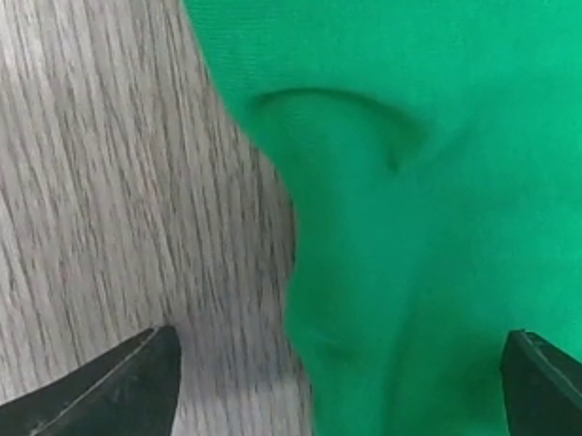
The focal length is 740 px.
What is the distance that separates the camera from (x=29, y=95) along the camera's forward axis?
13.3cm

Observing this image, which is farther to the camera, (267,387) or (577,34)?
(267,387)

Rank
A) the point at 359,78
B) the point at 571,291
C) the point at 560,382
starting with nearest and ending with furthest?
the point at 560,382
the point at 359,78
the point at 571,291

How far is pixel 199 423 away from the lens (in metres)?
0.16

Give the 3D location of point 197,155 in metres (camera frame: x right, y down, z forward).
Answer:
(-0.017, -0.012, 0.143)

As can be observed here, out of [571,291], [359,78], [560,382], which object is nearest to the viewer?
[560,382]

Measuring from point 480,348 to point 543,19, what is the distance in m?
0.07

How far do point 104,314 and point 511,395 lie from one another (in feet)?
0.27

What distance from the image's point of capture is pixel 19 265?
142 mm

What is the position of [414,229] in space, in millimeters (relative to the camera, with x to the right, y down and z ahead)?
(25, 2, 149)

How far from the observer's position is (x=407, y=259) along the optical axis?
0.15 meters

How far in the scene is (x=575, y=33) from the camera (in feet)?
0.46

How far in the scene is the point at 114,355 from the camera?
0.410ft

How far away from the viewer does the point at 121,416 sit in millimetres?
117

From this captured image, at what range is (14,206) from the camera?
13.8cm

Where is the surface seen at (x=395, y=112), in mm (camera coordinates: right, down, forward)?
(20, -20, 138)

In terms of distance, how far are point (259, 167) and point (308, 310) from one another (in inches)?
1.18

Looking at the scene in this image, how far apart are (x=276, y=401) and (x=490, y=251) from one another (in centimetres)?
5.8

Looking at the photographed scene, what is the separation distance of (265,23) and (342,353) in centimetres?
6.6

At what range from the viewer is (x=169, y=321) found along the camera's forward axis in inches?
6.02

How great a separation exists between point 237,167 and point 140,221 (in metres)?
0.02

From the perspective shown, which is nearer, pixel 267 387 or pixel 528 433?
pixel 528 433

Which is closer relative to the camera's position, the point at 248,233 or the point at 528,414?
the point at 528,414
